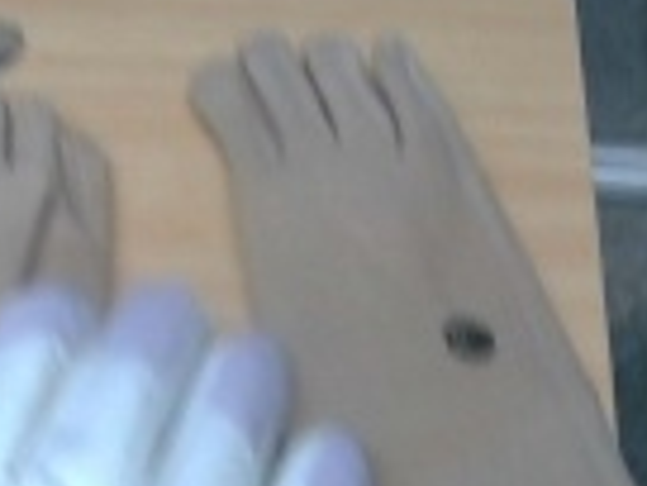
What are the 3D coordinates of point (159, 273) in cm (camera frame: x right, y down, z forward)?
(-5.4, 1.0, 33.5)

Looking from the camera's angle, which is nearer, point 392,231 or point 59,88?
point 392,231

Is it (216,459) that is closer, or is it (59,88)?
(216,459)

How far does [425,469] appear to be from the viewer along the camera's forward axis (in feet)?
0.877

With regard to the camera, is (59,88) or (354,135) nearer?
(354,135)

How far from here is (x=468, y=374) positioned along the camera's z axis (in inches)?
11.37

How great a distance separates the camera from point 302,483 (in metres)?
0.243

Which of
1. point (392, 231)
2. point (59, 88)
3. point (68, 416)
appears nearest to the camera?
point (68, 416)

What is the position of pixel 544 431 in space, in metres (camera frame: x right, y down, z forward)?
(0.058, 0.050, 0.274)

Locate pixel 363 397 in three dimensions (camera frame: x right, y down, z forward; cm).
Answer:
(1.1, 4.3, 28.5)

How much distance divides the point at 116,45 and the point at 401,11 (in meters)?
0.120

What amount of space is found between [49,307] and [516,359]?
0.129m

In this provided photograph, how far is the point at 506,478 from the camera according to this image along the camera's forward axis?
26.2 centimetres

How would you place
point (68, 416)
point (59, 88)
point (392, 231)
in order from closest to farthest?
1. point (68, 416)
2. point (392, 231)
3. point (59, 88)

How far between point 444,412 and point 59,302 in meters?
0.107

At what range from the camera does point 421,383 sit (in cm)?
28.7

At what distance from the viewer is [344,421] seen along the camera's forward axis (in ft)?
0.917

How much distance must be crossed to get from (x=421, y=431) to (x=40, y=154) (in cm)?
16.2

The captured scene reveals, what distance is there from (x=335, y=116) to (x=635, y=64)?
121.1 centimetres

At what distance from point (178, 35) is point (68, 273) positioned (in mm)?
153

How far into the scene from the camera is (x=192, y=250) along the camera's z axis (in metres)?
0.344

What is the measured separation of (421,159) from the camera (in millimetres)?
347

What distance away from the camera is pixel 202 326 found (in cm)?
28.2
